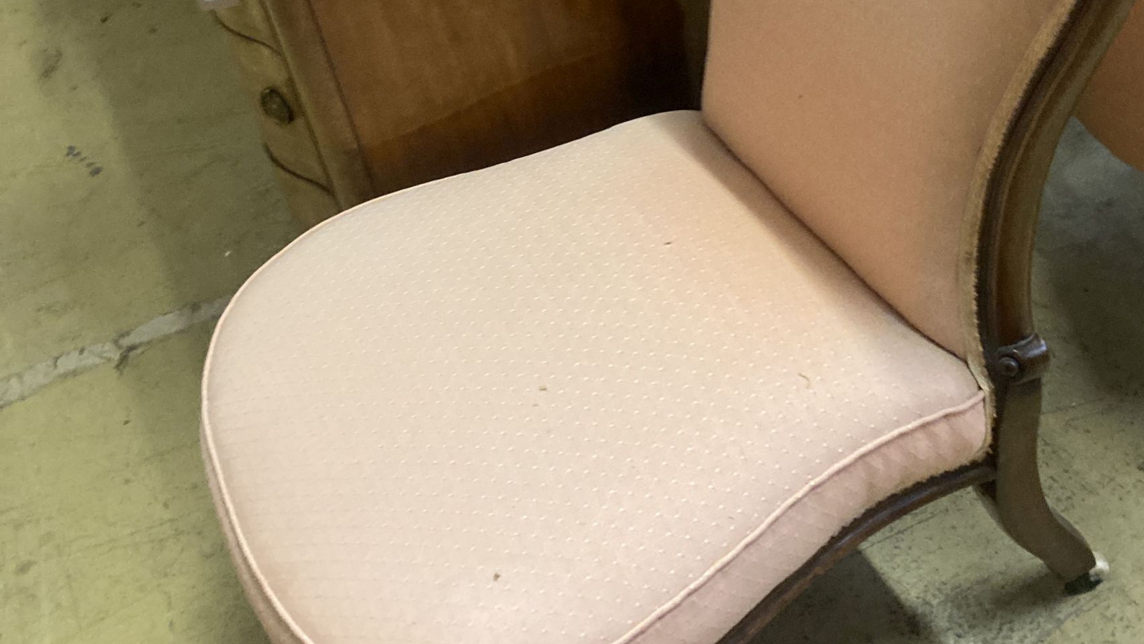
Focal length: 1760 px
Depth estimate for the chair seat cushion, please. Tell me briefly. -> Somewhere near 1.087 meters.
